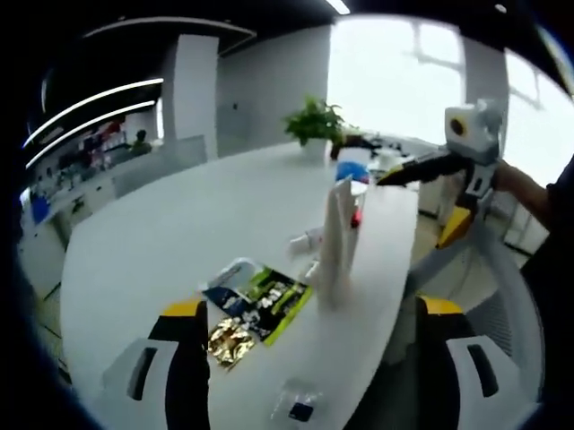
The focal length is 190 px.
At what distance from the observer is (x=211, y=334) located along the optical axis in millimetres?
206

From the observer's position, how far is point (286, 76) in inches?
80.69

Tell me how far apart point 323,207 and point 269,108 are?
2.498 m

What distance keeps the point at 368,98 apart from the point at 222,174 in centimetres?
193.9

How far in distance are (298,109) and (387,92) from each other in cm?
117.8

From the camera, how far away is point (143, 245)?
351 mm

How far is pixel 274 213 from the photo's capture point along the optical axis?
0.504 m

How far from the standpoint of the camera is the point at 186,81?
1.618 meters

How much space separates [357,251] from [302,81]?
2.510 m

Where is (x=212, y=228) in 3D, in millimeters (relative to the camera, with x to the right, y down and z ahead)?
(-231, 20, 431)

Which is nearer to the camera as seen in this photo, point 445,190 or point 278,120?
point 445,190

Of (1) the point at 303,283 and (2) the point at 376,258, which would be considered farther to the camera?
(2) the point at 376,258

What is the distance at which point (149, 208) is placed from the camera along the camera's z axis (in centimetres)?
51.9

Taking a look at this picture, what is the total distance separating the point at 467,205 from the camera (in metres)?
0.152

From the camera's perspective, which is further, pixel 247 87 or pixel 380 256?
pixel 247 87

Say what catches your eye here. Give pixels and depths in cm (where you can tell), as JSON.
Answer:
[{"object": "small white tube", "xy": [308, 240], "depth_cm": 37.0}, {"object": "potted plant", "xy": [313, 125], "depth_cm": 90.0}, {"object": "tiny packet", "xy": [296, 408]}, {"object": "white bottle", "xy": [356, 202], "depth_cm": 22.4}]

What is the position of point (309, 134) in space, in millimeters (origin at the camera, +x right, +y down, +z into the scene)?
(22, -450, 923)

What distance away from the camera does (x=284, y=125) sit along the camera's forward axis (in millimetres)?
2428
